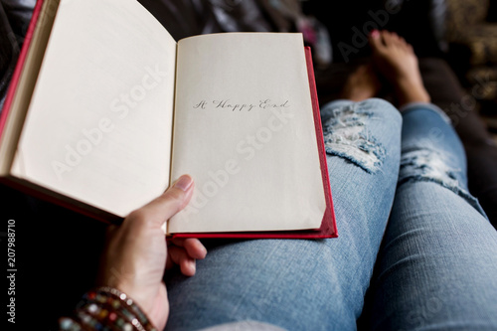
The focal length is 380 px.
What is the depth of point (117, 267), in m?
0.312
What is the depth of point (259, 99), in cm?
39.6
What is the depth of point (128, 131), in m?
0.344
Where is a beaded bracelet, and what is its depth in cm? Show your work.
Pixel: (106, 313)
Edge pixels: (61, 318), (146, 316)
Size in the image = sqrt((146 - 61)**2 + (318 - 316)**2) = 85 px
Physical size ~ 6.5 cm
Depth = focal length * physical size / size in the image = 380 * 6.5 / 85 = 29.1 cm
